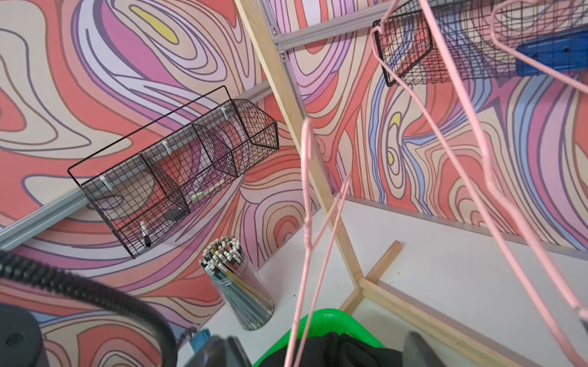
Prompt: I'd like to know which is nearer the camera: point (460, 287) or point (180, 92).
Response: Point (460, 287).

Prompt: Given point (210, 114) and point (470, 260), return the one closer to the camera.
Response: Point (470, 260).

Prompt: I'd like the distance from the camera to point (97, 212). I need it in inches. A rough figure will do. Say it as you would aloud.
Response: Twenty-five inches.

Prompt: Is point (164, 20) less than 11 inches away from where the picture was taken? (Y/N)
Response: N.

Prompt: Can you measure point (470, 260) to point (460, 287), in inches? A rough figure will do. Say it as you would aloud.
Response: Three inches.

